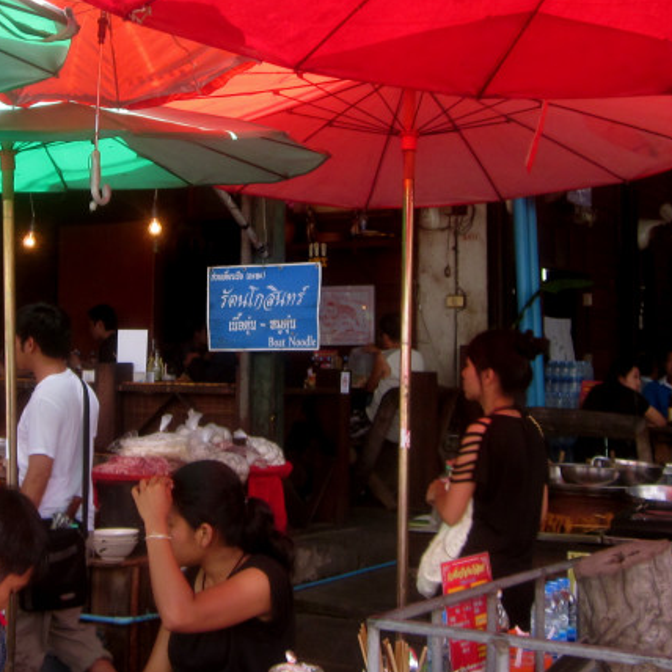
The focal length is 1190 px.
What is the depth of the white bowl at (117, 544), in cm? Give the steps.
Edges: (89, 542), (139, 542)
Physical size: about 24.7 cm
Apparent size = 139 - 89 = 50 px
Depth = focal length * physical size / apparent size = 1190 * 24.7 / 50 = 587.9 cm
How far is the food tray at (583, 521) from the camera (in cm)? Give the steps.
Edges: (543, 523), (611, 522)
Physical size: about 33.1 cm
Apparent size = sqrt((611 - 543)^2 + (523 - 522)^2) = 68 px
Depth = focal length * physical size / apparent size = 1190 * 33.1 / 68 = 579.2 cm
